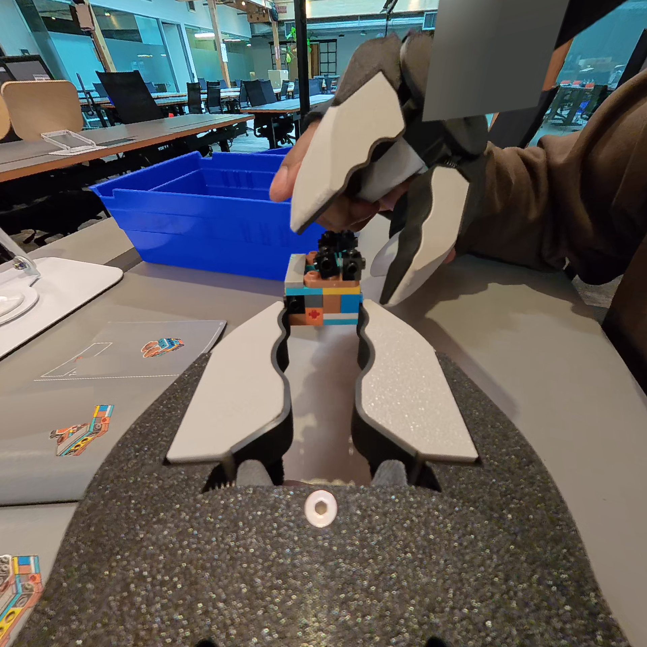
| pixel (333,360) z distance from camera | 25 centimeters |
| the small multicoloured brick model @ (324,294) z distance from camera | 12 centimeters |
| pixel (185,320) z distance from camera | 30 centimeters |
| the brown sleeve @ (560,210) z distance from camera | 29 centimeters |
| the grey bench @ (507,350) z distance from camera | 26 centimeters |
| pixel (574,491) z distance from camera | 17 centimeters |
